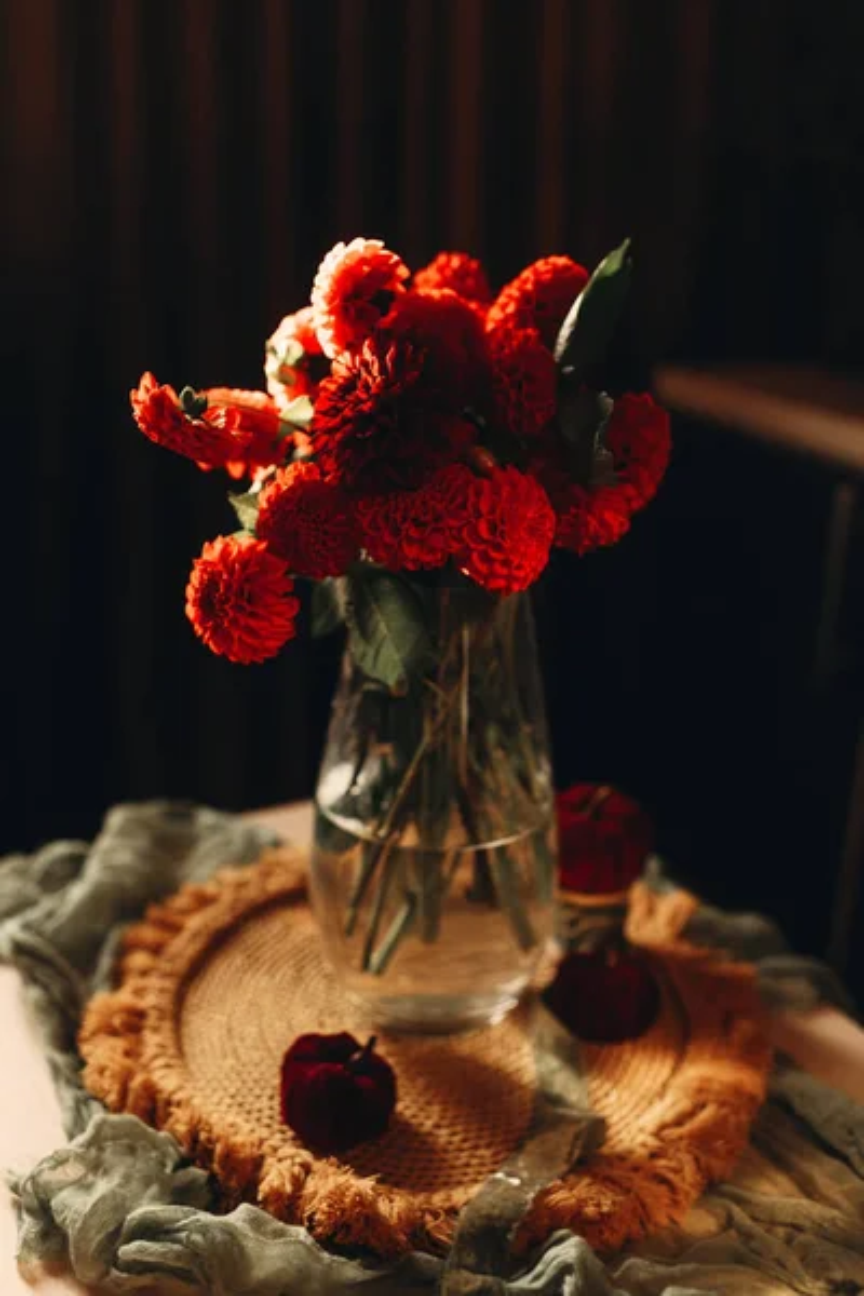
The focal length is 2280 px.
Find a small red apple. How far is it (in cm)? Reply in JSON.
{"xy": [335, 1091], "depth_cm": 113.2}
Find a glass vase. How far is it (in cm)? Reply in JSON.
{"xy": [441, 824], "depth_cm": 119.0}
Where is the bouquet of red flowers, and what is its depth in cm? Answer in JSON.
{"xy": [424, 575], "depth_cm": 114.3}
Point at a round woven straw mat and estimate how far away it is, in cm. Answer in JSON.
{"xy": [450, 1085], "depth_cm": 121.2}
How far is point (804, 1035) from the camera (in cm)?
128.2
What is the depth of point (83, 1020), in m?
1.249
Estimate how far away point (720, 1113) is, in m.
1.181
